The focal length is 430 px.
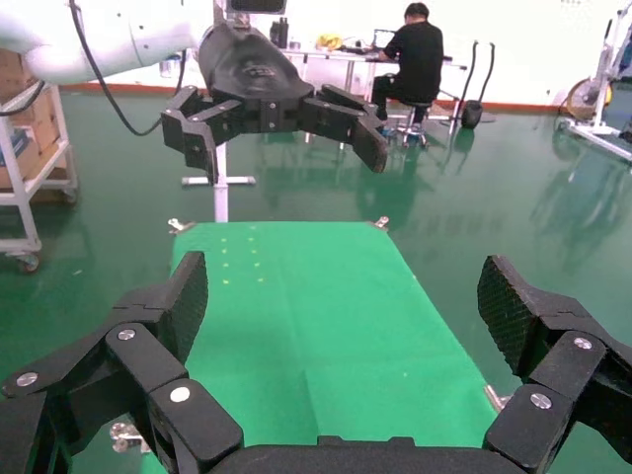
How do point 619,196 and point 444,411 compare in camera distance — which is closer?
point 444,411

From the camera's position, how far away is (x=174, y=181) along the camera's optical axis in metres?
2.838

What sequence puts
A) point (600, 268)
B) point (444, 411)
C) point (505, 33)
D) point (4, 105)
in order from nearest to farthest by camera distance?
point (444, 411), point (4, 105), point (600, 268), point (505, 33)

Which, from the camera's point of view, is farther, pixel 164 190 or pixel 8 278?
pixel 164 190

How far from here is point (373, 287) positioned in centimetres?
104.0

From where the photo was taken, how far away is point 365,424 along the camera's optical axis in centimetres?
73.1

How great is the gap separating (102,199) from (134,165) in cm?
52.9

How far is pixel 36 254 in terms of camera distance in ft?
6.753

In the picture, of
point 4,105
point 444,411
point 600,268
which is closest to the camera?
point 444,411

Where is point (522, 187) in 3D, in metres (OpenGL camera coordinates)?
(1.615, 0.389, -3.344)

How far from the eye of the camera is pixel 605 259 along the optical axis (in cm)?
257.3

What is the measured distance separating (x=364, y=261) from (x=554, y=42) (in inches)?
193.58

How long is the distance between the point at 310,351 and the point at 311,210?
2039mm

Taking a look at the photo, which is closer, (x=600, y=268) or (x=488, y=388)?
(x=488, y=388)

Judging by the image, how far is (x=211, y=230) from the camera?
1.254m

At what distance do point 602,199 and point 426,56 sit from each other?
5.754 feet

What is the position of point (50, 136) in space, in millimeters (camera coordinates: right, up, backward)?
(-1360, 514, -2207)

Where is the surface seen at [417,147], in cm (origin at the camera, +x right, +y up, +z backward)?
(92.7, 81.8, -394.6)

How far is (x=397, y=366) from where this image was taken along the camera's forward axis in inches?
32.99

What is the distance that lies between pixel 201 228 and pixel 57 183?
66.39 inches

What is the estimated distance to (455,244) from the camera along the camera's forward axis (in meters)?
2.601

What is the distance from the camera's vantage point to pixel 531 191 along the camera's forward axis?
10.780ft

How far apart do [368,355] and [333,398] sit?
0.412 ft
